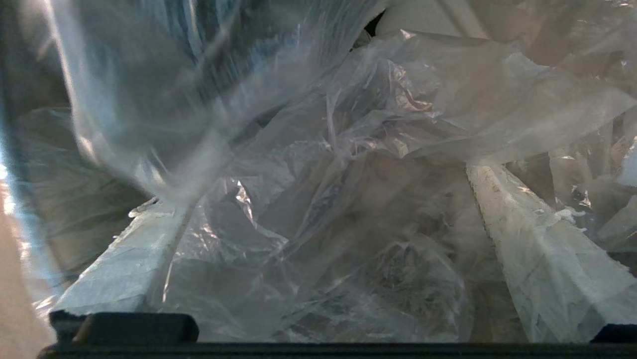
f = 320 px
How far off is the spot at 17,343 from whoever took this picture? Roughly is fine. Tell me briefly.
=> The spot at 17,343 lies at roughly 29 inches from the camera.
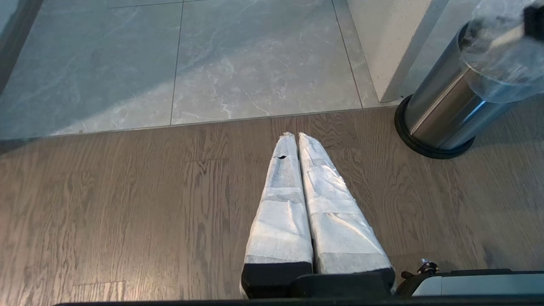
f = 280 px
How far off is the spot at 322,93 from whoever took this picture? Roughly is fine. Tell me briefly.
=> The spot at 322,93 lies at roughly 36 inches from the camera.
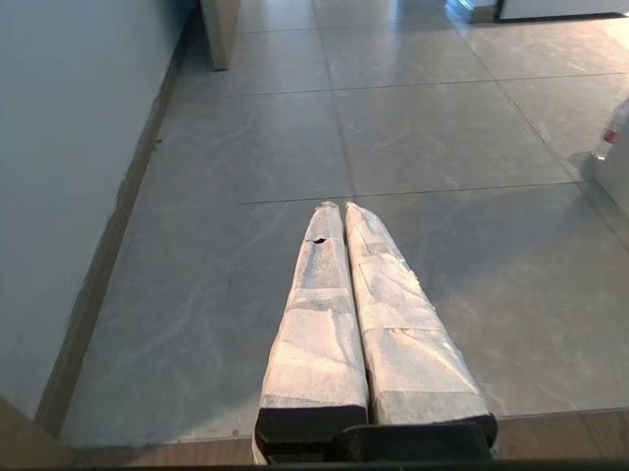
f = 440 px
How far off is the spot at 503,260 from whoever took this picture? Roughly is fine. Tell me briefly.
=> The spot at 503,260 lies at roughly 40 inches from the camera.
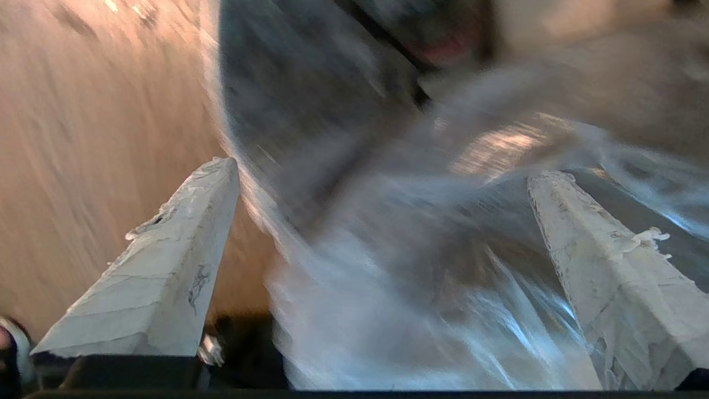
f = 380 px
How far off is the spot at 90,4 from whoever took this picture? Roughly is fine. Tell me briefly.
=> The spot at 90,4 lies at roughly 20 inches from the camera.
